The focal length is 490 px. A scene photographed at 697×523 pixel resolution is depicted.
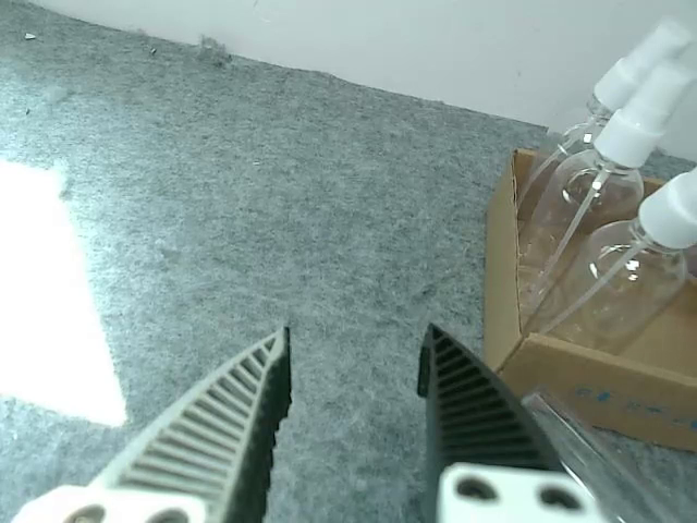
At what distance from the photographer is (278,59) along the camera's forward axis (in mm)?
469

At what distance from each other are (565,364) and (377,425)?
8.9cm

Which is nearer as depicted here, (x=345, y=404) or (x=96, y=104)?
(x=345, y=404)

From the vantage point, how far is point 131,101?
396mm

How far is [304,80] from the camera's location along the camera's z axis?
453 millimetres

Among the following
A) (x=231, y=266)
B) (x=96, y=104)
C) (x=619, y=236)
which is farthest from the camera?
(x=96, y=104)

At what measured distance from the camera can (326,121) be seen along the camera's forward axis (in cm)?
41.0

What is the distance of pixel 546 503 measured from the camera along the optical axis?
0.073 metres

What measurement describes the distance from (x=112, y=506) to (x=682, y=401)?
234mm

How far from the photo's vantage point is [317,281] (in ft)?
0.948

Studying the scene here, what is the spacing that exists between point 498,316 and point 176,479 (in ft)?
0.688

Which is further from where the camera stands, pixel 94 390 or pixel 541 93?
pixel 541 93

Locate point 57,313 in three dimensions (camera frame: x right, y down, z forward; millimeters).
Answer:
(-149, 25, 253)

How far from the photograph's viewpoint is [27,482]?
0.646ft

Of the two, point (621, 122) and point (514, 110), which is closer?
point (621, 122)

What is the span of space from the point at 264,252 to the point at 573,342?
0.580 feet

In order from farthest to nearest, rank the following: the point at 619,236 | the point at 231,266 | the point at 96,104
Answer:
the point at 96,104, the point at 231,266, the point at 619,236

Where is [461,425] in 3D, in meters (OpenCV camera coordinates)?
(0.022, 0.031, 0.096)

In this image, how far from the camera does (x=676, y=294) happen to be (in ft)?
0.673

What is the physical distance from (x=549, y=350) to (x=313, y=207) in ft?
0.595

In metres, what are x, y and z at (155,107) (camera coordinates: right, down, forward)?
(-0.154, -0.126, 0.395)

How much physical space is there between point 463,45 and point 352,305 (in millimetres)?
278

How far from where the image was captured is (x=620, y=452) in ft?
0.788
